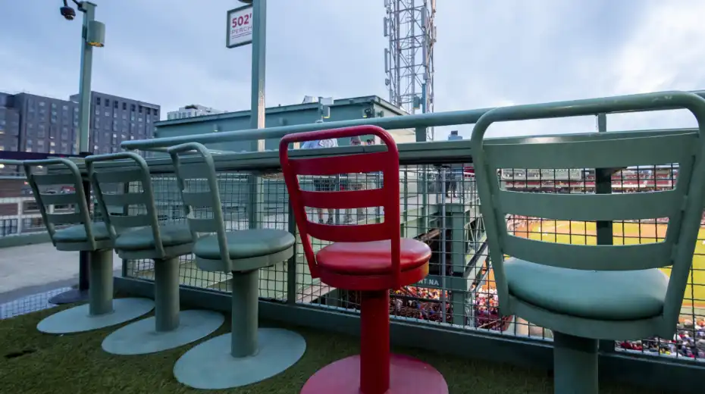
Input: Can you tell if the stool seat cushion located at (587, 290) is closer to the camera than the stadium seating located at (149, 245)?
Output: yes
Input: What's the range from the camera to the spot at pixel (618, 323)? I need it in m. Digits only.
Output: 0.893
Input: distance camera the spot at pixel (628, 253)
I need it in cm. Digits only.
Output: 89.0
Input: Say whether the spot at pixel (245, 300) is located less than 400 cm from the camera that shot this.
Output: yes
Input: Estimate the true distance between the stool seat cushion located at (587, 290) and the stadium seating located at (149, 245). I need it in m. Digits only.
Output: 1.755
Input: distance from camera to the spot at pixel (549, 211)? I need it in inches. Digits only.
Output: 36.5
